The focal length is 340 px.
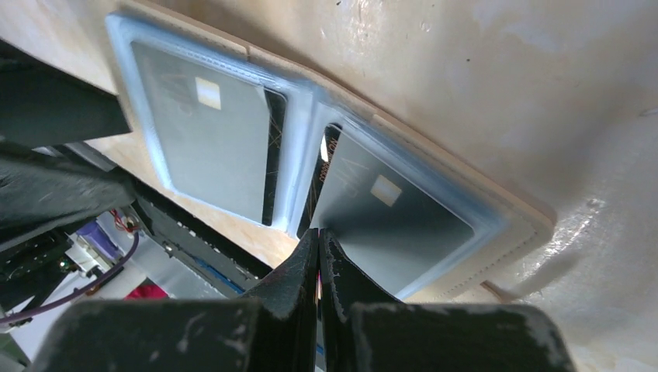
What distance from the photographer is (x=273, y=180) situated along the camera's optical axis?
137 millimetres

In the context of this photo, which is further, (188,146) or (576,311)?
(188,146)

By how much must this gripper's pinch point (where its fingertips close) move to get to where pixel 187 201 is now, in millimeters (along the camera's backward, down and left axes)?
(-119, -10, 110)

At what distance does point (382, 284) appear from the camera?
145 mm

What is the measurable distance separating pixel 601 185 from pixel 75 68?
291mm

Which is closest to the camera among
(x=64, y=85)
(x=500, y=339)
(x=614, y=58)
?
(x=500, y=339)

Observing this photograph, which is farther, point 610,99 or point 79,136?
point 79,136

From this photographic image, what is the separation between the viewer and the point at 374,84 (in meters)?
0.093

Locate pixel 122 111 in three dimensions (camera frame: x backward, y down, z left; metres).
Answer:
(-0.153, -0.035, 0.095)

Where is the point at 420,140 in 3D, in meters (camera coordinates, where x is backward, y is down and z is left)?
(-0.094, -0.013, -0.025)

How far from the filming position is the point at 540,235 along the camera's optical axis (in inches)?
3.59

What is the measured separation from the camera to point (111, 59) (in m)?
0.184

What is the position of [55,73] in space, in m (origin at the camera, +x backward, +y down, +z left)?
(-0.137, -0.047, 0.113)

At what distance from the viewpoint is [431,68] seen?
8.1 cm

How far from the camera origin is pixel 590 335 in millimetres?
104

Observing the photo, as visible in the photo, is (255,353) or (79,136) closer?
(255,353)

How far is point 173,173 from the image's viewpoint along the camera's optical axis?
6.52 inches

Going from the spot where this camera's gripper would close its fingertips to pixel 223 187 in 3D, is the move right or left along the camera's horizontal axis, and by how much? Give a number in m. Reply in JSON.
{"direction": "left", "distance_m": 0.045}

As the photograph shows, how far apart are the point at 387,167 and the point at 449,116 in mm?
24

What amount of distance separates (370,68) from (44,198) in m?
0.120

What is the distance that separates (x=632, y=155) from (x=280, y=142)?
9.5cm

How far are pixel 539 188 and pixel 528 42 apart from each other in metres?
0.037

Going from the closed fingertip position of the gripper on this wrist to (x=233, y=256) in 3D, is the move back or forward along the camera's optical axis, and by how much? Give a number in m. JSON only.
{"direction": "forward", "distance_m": 0.146}

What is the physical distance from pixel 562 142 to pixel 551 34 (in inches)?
0.94

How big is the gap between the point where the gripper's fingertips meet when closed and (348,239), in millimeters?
17

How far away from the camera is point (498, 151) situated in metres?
0.084

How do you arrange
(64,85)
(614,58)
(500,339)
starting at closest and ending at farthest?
1. (500,339)
2. (614,58)
3. (64,85)
